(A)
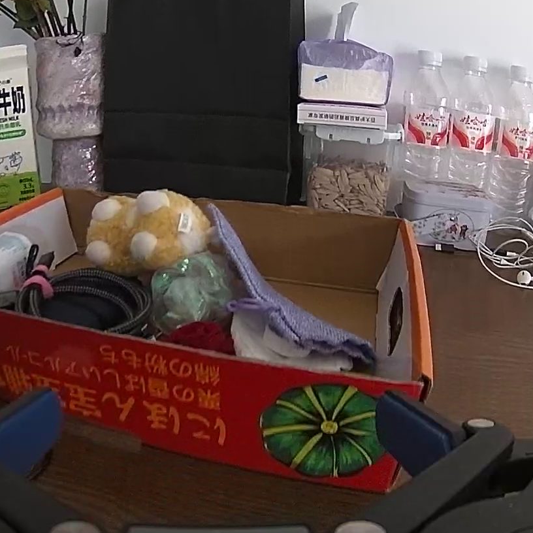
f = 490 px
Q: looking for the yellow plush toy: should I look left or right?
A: left
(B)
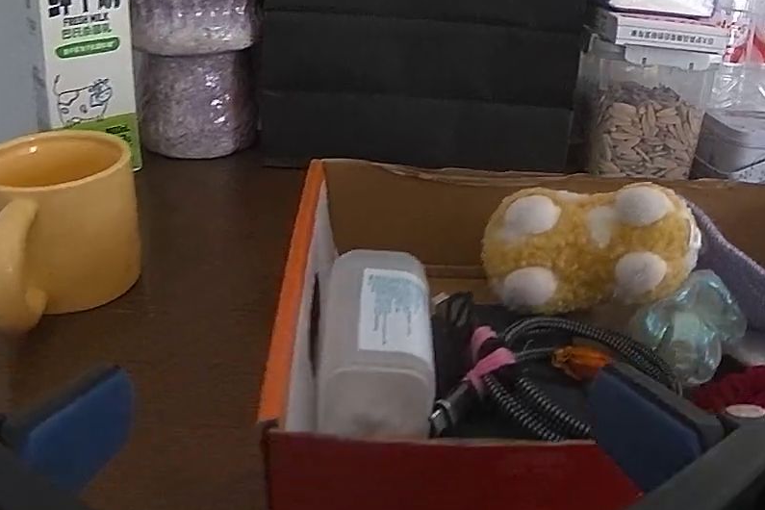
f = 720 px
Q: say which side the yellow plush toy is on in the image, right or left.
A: right
